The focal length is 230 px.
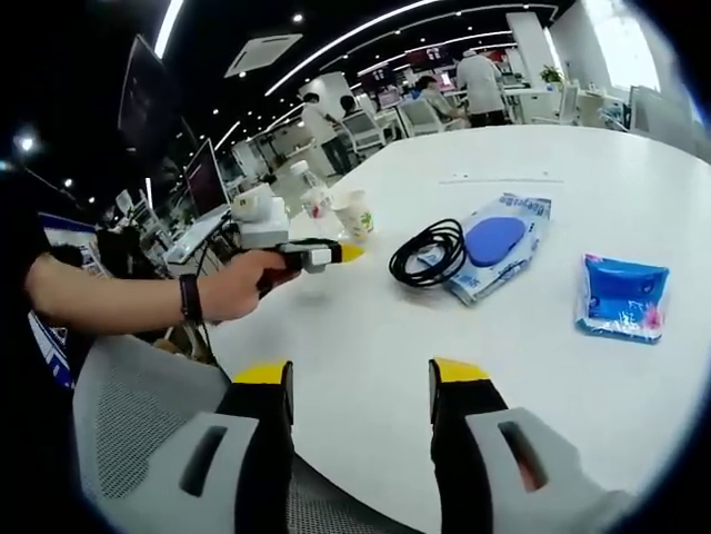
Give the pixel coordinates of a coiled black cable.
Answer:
[433,254]

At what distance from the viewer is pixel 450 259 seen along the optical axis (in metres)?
0.26

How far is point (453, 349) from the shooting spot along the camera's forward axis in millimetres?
206

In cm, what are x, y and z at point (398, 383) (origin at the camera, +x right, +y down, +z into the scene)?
(3.7, 11.6, 20.4)

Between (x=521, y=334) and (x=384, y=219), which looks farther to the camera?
(x=384, y=219)

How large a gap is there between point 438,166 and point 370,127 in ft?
8.06

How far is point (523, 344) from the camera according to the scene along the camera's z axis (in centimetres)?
17.3

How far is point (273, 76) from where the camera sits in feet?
11.48

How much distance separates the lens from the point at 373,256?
385 mm

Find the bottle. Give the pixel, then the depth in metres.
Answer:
[306,187], 0.421 metres

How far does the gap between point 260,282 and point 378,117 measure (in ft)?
11.38

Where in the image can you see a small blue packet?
(621, 296)

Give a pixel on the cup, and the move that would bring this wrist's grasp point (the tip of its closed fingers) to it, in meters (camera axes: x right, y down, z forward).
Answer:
[357,213], offset (-0.015, -0.139, 0.262)

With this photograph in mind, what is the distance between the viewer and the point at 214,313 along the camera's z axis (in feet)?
0.76

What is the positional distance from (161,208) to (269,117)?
3241 mm

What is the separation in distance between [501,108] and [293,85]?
4.79 m

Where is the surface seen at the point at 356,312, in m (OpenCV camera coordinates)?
(-0.004, 0.065, 0.304)

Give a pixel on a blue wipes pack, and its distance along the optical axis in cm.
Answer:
(494, 245), 27.1 cm

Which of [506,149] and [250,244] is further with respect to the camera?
[506,149]

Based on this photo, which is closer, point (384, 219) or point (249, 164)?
point (384, 219)

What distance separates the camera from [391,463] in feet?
0.47

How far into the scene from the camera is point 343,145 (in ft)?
10.55
